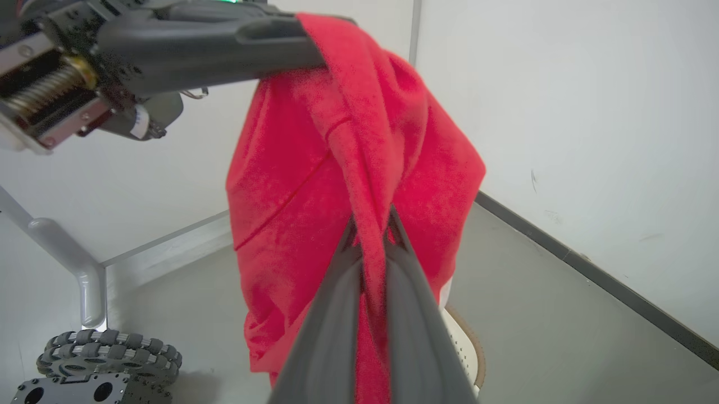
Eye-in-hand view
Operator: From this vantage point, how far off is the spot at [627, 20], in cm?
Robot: Around 43.7 centimeters.
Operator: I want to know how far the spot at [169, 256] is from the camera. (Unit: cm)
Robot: Around 73.3 centimeters.
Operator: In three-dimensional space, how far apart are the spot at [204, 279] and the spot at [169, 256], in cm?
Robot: Around 13.4 centimeters.
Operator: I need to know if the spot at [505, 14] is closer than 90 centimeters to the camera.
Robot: Yes.
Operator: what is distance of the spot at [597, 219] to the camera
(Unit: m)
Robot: Around 0.603 meters.
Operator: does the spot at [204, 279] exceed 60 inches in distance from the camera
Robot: No.
